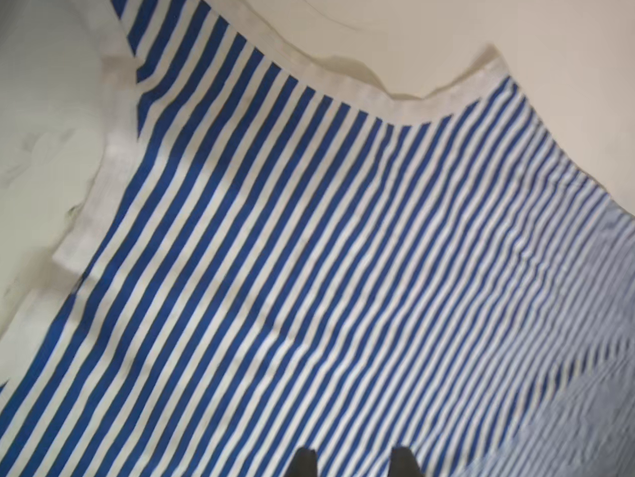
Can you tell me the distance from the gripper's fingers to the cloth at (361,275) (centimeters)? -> 12 centimeters
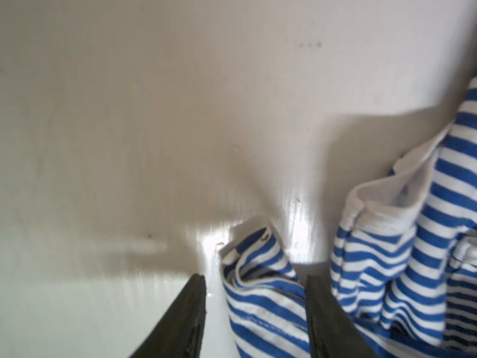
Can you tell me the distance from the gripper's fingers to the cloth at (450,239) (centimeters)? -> 9 centimeters
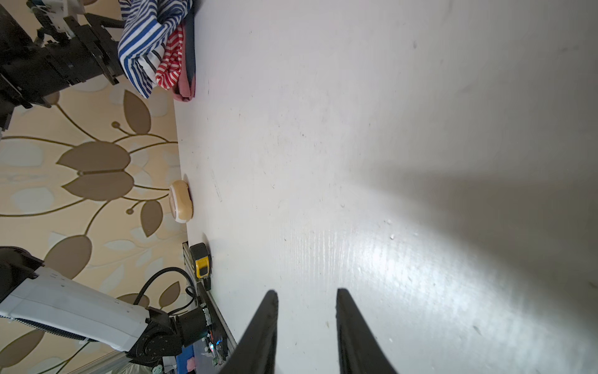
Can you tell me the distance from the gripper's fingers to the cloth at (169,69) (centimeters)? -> 40 centimeters
